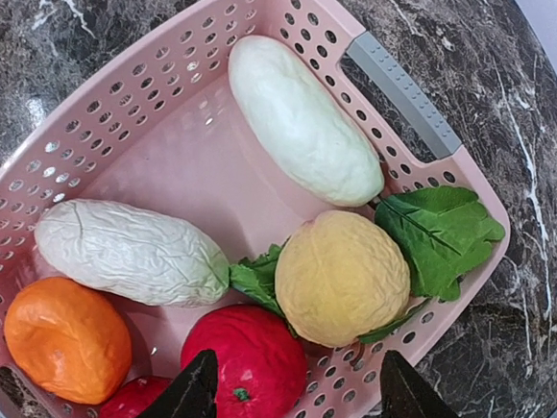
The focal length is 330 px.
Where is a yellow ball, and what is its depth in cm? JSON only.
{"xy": [341, 278], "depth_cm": 15.0}
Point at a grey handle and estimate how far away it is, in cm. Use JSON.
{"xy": [403, 92], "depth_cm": 15.6}
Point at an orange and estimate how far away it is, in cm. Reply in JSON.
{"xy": [65, 339], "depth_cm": 13.5}
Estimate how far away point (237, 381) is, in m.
0.144
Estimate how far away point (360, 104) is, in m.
0.190
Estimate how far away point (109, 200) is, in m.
0.198
